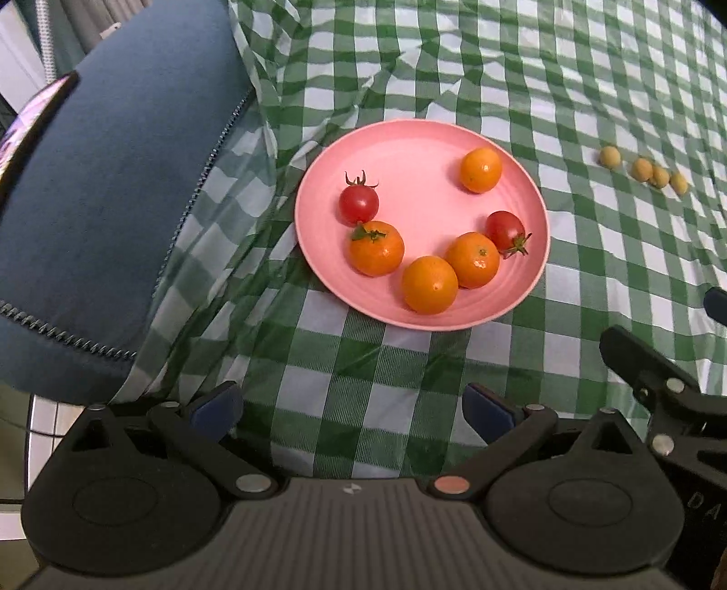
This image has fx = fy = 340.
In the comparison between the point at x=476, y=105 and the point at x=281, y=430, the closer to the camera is the point at x=281, y=430.
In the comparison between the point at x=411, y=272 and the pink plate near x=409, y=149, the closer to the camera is the point at x=411, y=272.
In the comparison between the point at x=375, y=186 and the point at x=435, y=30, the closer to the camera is the point at x=375, y=186.
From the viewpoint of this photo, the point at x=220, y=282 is 22.9 centimeters away.
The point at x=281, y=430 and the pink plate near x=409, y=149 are 25.5 centimeters apart.
